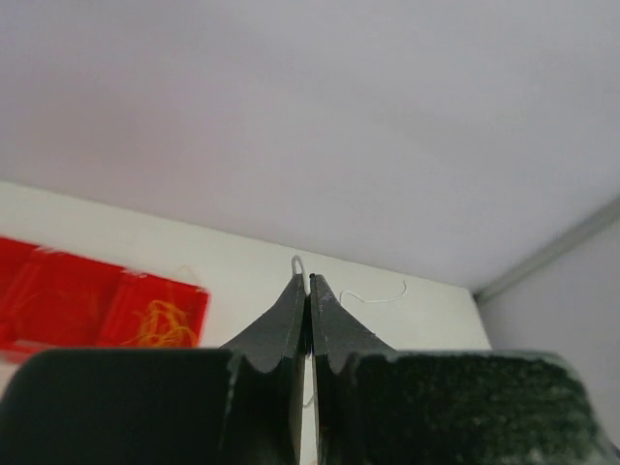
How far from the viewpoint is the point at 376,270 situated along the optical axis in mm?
928

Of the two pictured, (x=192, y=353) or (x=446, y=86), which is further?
(x=446, y=86)

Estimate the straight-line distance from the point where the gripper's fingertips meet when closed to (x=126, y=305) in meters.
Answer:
0.478

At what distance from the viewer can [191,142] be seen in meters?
0.617

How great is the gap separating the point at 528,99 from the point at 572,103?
80mm

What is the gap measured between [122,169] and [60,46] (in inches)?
8.14

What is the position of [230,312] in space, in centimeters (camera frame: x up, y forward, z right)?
(-13.3, 68.6, -14.9)

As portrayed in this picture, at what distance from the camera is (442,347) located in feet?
2.858

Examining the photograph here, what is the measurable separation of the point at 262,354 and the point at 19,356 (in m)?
0.538

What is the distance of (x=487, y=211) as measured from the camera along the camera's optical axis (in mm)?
821

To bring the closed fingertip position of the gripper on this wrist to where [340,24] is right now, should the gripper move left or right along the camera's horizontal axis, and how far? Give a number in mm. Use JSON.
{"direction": "right", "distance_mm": 38}

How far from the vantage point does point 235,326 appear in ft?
2.211

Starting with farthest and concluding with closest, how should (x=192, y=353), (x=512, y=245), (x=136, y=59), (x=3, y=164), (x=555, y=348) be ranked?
1. (x=512, y=245)
2. (x=555, y=348)
3. (x=3, y=164)
4. (x=136, y=59)
5. (x=192, y=353)

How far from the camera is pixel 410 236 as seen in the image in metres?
0.866

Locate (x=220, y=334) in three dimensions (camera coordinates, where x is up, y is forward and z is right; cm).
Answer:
(-16.5, 65.3, -15.9)

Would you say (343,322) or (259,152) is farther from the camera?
(259,152)

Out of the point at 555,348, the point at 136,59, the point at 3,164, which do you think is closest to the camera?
the point at 136,59

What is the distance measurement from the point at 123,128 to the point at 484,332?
3.045 feet

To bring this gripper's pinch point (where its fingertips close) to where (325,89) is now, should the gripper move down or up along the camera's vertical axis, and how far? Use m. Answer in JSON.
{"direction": "up", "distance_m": 0.239}

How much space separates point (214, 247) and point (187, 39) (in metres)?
0.387

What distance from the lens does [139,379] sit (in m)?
0.032

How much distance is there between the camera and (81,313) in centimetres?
55.6

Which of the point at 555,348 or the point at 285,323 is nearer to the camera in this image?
the point at 285,323

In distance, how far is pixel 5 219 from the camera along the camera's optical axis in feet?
1.997

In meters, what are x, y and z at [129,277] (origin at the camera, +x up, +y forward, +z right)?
(-0.060, 0.578, -0.280)

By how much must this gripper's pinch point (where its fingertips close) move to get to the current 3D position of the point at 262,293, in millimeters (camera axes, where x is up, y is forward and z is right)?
(-89, 593, -97)

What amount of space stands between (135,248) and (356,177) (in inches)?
16.60
